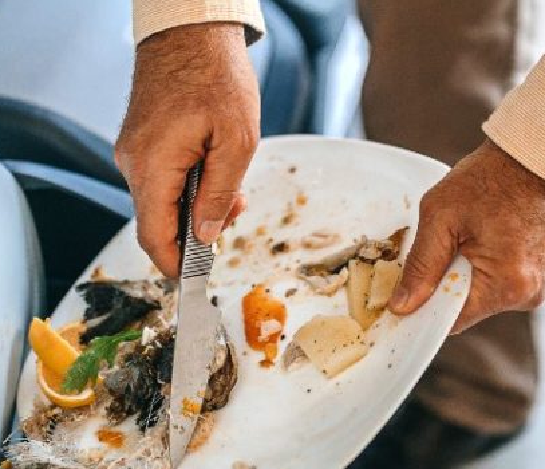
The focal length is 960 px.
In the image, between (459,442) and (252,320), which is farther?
(459,442)

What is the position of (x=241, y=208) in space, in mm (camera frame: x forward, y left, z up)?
(702, 23, 19)

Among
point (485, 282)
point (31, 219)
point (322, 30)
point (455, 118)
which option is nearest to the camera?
point (485, 282)

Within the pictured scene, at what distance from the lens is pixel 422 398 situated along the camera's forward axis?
1.14m

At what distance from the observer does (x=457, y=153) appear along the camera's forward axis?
1049 millimetres

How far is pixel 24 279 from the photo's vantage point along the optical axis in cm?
82

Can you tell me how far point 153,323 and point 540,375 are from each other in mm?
571

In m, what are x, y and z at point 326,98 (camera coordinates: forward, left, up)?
(1.29, -0.07, 0.18)

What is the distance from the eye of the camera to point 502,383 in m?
1.13

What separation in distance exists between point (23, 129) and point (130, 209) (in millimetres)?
147

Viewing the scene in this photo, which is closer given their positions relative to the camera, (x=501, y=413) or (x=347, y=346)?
(x=347, y=346)

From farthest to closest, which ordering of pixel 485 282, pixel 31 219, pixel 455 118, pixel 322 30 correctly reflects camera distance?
pixel 322 30, pixel 455 118, pixel 31 219, pixel 485 282

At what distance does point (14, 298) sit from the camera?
79cm

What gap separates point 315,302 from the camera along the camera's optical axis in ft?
2.51

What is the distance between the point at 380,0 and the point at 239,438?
544mm

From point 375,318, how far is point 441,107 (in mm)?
390

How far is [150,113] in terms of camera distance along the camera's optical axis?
0.66m

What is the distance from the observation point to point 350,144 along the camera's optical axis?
0.83 m

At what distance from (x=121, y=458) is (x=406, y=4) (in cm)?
59

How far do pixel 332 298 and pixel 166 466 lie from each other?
0.19 m

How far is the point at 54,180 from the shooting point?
0.88 metres

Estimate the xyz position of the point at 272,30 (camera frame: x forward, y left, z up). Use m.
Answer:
(1.12, 0.00, 0.24)

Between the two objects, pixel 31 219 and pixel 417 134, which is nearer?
pixel 31 219
